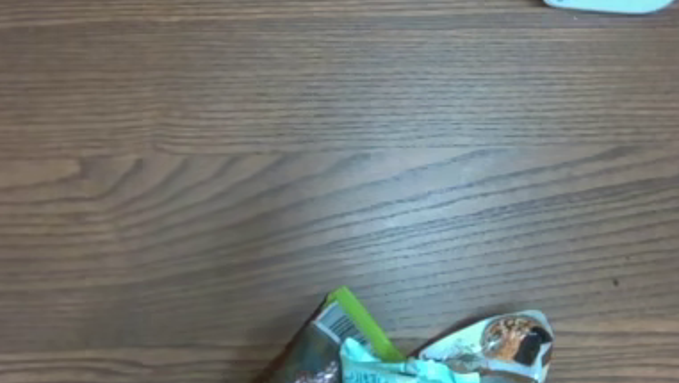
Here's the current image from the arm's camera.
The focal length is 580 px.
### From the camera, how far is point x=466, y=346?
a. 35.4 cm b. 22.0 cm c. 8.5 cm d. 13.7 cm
a. 35.4 cm

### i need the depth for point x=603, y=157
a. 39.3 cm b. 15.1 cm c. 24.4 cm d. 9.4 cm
a. 39.3 cm

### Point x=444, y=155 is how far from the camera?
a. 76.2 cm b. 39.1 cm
b. 39.1 cm

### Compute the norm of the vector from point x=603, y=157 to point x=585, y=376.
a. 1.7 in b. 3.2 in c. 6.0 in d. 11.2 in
c. 6.0 in

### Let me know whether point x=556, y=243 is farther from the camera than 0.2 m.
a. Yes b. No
a. Yes

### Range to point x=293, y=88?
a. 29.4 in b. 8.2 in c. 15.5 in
c. 15.5 in

